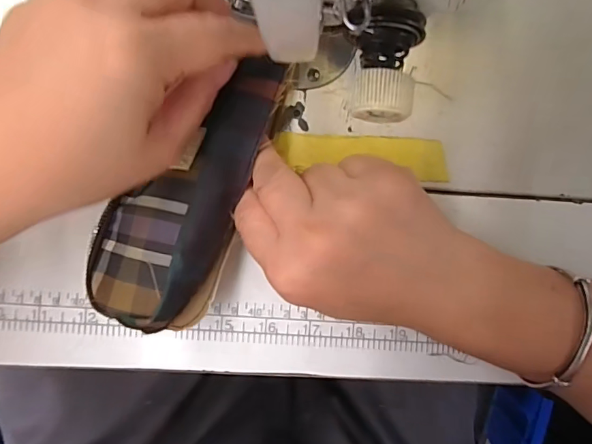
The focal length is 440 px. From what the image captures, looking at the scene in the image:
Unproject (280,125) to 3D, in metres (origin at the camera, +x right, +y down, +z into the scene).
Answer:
(-0.008, -0.056, 0.259)

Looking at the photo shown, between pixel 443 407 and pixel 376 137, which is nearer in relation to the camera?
pixel 376 137

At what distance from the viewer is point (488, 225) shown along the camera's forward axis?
0.837 ft

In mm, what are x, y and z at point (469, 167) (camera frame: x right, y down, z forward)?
(103, -32, 253)

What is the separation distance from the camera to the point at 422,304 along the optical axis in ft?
0.678

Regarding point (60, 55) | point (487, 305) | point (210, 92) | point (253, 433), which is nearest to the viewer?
point (60, 55)

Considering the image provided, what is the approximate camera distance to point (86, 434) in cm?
41.1

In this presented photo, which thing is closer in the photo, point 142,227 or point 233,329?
point 142,227

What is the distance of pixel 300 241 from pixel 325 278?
0.020 meters

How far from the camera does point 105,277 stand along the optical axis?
0.243 meters

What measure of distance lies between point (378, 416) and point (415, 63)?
0.321 meters

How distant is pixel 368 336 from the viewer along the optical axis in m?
0.260

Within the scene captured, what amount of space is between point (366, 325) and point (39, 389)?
0.312 metres

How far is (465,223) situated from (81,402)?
364mm

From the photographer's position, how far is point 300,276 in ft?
0.615

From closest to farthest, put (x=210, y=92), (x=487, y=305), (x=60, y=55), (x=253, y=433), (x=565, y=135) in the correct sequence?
(x=60, y=55)
(x=487, y=305)
(x=210, y=92)
(x=565, y=135)
(x=253, y=433)

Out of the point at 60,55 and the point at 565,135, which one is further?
the point at 565,135

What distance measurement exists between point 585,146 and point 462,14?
107mm

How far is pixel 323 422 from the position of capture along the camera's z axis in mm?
411

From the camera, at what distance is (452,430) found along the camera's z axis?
0.422 m

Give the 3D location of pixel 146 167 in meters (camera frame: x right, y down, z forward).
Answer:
(-0.065, -0.024, 0.202)

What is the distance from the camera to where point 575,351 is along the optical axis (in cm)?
19.6

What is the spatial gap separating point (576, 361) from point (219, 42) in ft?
0.723
